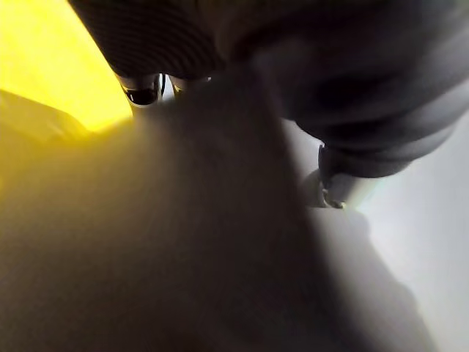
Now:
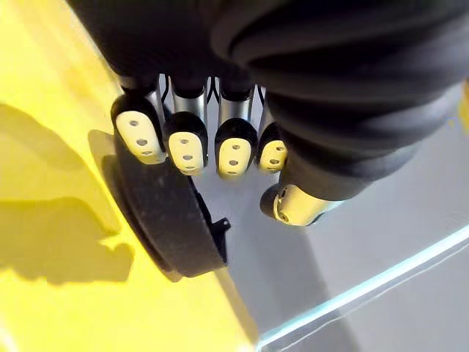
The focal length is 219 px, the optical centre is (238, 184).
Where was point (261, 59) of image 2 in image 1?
on the gripper
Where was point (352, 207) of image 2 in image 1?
out of view
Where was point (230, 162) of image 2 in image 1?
moved
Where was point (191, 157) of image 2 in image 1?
moved
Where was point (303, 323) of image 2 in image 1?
out of view
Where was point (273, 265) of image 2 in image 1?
out of view
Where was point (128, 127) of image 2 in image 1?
moved
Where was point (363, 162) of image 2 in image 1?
on the gripper
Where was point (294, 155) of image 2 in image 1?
on the gripper
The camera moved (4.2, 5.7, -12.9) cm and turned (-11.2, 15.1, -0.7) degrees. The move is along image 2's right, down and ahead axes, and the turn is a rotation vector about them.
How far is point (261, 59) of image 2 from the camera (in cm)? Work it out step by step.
Same point in image 1: it moves with the camera, so can't triangulate
Depth by eye ≈ 5.5 cm
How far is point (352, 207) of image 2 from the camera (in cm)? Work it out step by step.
Same point in image 1: out of view, so can't triangulate
Depth by eye ≈ 78.8 cm
